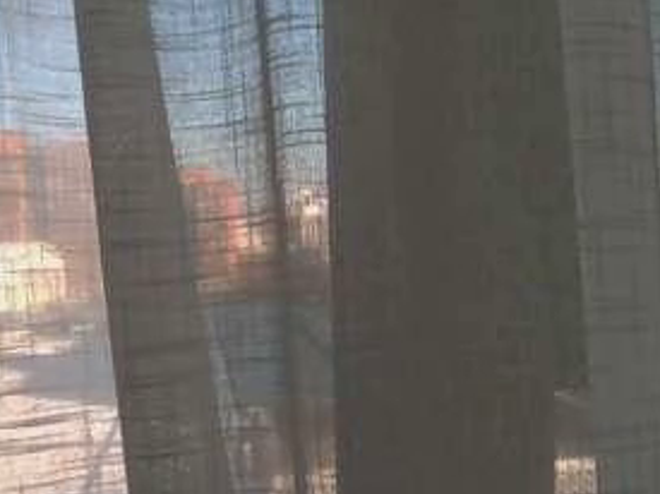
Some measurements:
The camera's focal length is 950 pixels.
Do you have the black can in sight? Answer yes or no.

No

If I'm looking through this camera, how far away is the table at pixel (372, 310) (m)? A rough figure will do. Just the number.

Table not visible

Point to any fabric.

(435, 207)

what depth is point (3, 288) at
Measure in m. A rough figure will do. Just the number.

1.4

